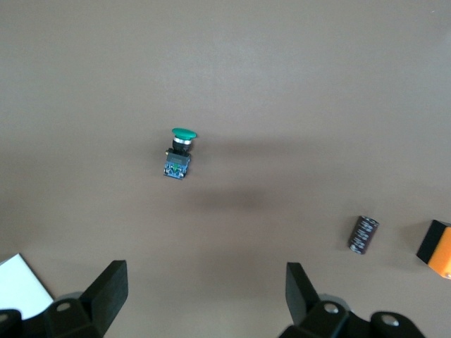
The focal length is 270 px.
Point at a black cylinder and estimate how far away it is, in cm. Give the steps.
Pixel: (363, 234)
Edges: (353, 251), (370, 218)
Apparent size = sqrt((370 - 353)^2 + (251 - 218)^2) = 37 px
True size ≈ 6.6 cm
Distance = focal length * true size / apparent size = 270 * 6.6 / 37 = 48.2 cm
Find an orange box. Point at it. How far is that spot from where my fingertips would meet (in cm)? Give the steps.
Where the fingertips would meet: at (209, 269), depth ≈ 16.4 cm
Orange box: at (436, 251), depth ≈ 46.1 cm
Ahead = object depth - fingertip depth = 46.1 - 16.4 = 29.7 cm
Right of the fingertips ≈ 36.8 cm
Down from the fingertips ≈ 7.9 cm
Total distance = sqrt(ahead^2 + right^2 + down^2) = sqrt(29.7^2 + 36.8^2 + 7.9^2) = 47.9 cm
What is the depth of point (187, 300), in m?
0.526
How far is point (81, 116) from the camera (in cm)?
44.8
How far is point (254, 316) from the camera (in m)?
0.533
